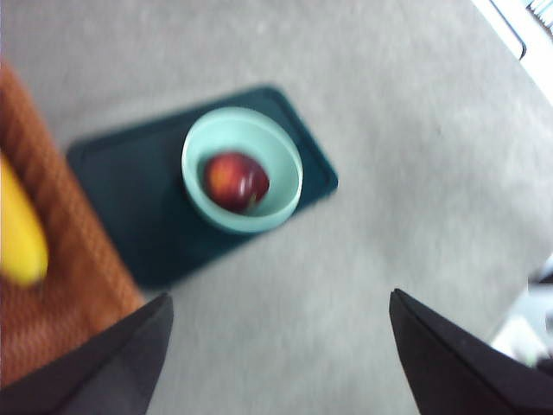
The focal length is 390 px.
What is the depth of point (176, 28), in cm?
48.7
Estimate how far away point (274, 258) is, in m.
0.420
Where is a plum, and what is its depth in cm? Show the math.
Pixel: (235, 181)
Endpoints: (215, 155), (252, 202)
Span in the image = sqrt((252 - 215)**2 + (202 - 155)**2) = 60 px
True span ~ 6.0 cm
Depth = focal length * true span / span in the image = 390 * 6.0 / 60 = 39.0 cm
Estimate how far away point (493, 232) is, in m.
0.578
